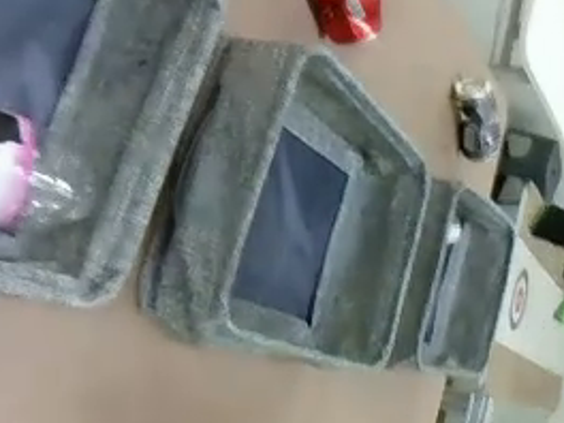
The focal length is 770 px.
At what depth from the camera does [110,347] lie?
0.54 metres

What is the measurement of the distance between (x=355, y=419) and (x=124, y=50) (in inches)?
22.51

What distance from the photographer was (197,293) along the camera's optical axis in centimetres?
52.9

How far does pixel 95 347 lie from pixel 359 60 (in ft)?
1.36

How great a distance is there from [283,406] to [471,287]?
1.400 ft

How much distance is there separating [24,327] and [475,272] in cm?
74.2

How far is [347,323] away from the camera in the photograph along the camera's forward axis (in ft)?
2.52

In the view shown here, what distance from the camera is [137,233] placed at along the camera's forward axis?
1.470 feet

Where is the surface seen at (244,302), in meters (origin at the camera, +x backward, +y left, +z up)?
(-0.660, 0.032, -0.077)

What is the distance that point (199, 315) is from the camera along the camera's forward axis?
1.734 ft

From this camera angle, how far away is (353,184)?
78.6 cm

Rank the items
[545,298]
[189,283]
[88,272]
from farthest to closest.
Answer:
[545,298] > [189,283] > [88,272]

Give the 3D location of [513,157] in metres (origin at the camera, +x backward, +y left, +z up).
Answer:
(-3.217, -0.983, 0.246)

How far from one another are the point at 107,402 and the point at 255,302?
0.587 ft

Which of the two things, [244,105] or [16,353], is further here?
[244,105]

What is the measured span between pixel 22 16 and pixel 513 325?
185.0 centimetres

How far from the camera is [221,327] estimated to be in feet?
1.75

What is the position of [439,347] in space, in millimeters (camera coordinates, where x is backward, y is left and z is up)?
(-1052, -217, -187)

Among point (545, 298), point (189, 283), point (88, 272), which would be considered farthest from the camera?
point (545, 298)

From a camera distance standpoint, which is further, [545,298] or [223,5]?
[545,298]

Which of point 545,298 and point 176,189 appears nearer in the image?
point 176,189

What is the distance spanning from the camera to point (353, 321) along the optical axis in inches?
30.09

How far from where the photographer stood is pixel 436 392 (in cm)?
111.2
